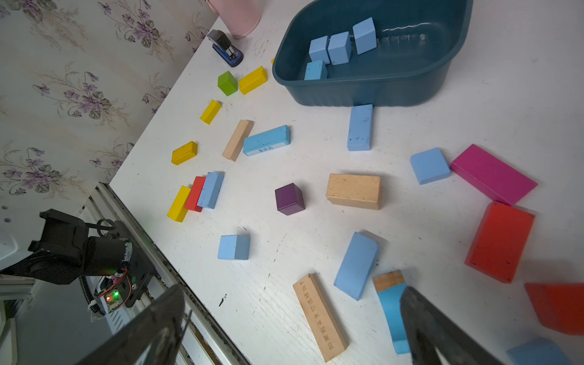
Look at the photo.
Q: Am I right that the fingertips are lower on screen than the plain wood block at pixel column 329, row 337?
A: no
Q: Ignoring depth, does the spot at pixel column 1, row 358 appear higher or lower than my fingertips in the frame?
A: lower
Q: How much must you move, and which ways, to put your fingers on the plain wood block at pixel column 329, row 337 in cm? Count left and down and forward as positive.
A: (-3.6, 13.9, 5.9)
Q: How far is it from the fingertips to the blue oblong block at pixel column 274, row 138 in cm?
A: 27.3
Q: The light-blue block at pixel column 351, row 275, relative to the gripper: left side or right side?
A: right
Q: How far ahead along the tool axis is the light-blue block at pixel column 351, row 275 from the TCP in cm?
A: 9.3
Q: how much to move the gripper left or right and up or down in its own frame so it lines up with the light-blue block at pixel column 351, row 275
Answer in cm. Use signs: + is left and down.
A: (-6.2, 9.5)
